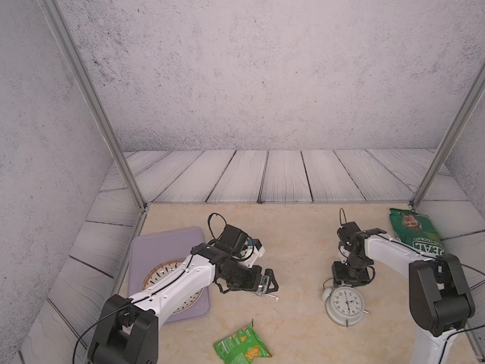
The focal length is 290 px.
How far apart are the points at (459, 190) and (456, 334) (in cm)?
64.2
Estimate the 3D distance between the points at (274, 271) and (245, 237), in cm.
32.7
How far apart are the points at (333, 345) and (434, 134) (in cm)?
80.5
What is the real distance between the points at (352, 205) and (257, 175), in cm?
42.5
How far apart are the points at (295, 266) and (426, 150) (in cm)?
65.4
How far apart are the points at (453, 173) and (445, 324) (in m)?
0.716
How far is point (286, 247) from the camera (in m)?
1.095
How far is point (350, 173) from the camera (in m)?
1.165
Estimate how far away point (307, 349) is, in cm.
85.2
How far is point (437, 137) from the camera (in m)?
1.039
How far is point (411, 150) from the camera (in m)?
1.078
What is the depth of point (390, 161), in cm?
111.8
